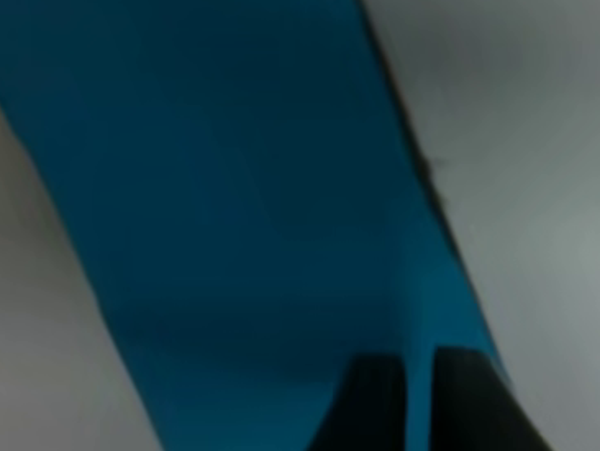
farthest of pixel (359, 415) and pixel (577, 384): pixel (577, 384)
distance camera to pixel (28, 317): 15.0 centimetres
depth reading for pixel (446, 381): 10.7 centimetres
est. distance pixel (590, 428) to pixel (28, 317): 8.7 centimetres
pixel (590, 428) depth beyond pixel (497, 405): 5.0 centimetres
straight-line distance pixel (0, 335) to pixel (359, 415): 7.3 centimetres
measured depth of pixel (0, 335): 15.2 centimetres
